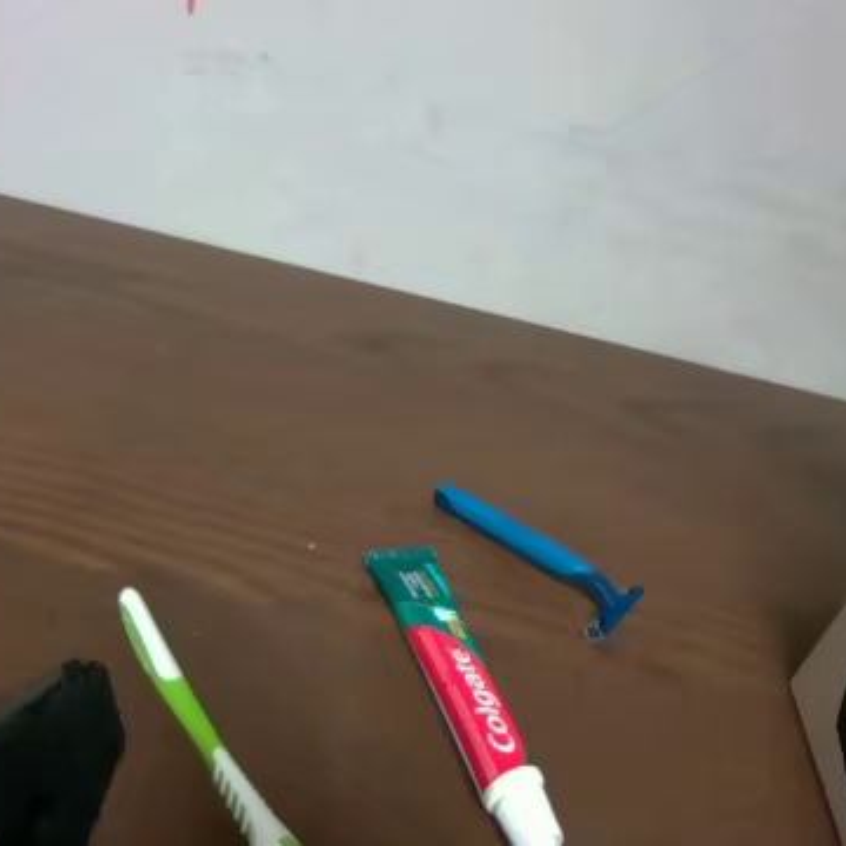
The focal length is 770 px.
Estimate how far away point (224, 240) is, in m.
0.597
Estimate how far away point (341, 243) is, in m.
0.594
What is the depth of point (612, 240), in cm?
58.3
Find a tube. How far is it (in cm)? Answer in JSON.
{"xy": [405, 567], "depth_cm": 33.5}
